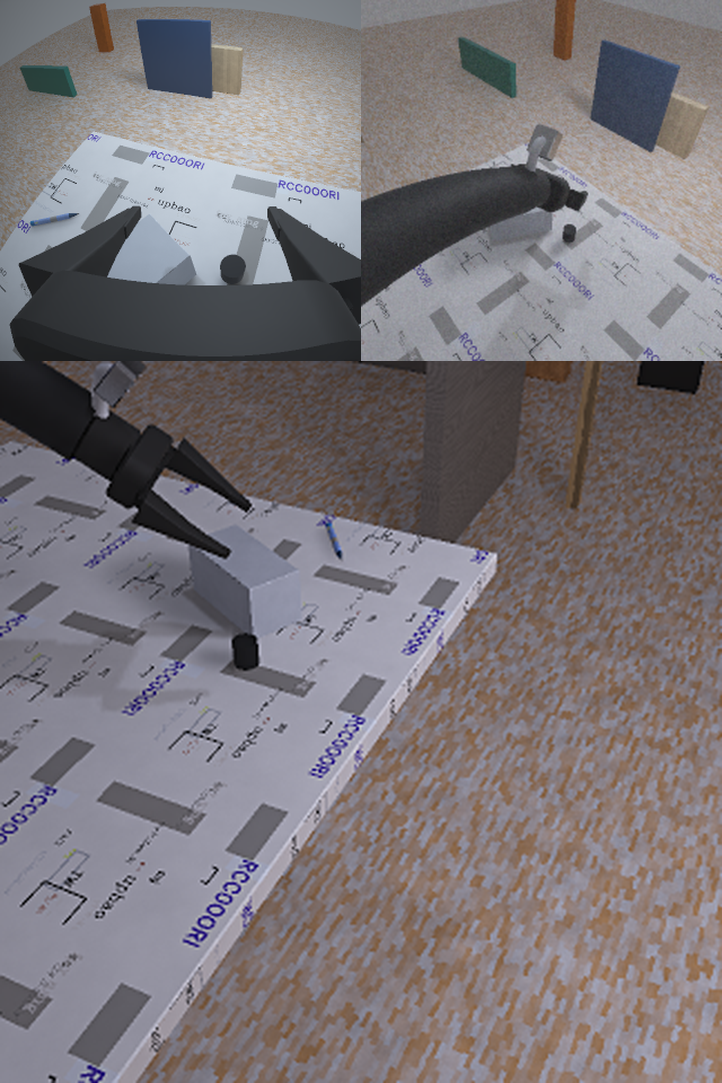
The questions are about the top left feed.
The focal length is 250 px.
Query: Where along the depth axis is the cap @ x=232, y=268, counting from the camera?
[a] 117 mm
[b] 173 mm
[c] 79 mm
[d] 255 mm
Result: [d]
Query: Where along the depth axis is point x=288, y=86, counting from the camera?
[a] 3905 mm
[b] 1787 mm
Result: [b]
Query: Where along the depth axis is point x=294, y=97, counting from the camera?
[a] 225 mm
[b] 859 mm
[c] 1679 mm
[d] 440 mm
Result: [c]
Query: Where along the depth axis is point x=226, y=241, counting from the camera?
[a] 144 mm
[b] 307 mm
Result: [b]
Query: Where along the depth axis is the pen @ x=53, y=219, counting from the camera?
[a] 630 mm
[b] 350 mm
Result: [b]
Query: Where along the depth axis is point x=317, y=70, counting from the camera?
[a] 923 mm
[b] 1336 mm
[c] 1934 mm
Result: [c]
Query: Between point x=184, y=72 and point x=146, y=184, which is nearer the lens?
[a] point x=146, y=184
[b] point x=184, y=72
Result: [a]
